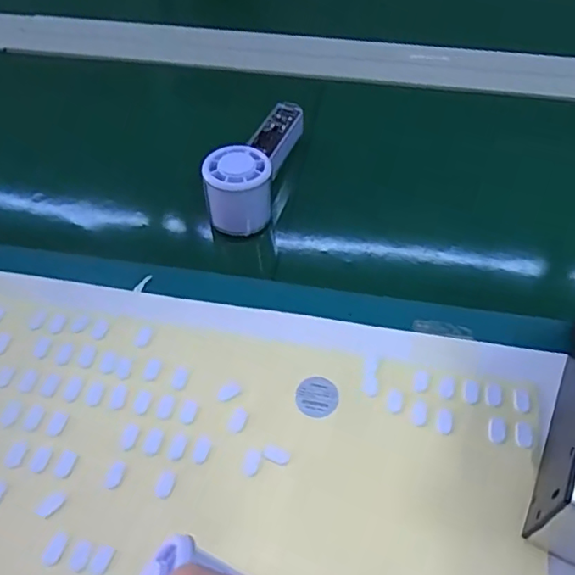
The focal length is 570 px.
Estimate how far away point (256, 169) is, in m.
0.496
